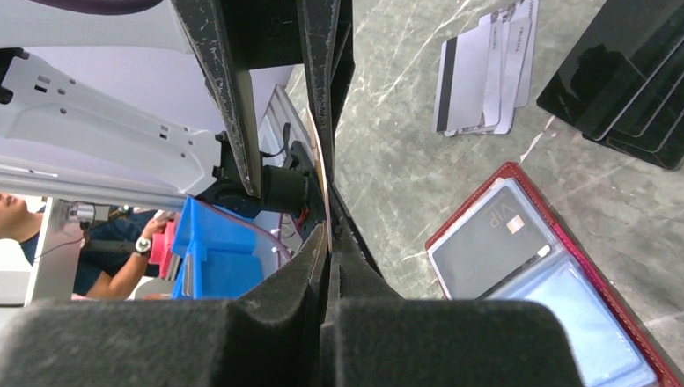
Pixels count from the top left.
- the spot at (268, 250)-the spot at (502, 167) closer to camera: The spot at (502, 167).
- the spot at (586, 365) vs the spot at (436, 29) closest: The spot at (586, 365).
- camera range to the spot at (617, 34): 22 cm.
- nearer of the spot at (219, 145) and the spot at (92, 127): The spot at (92, 127).
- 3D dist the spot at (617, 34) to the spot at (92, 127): 41 cm.
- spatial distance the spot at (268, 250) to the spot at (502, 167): 45 cm.
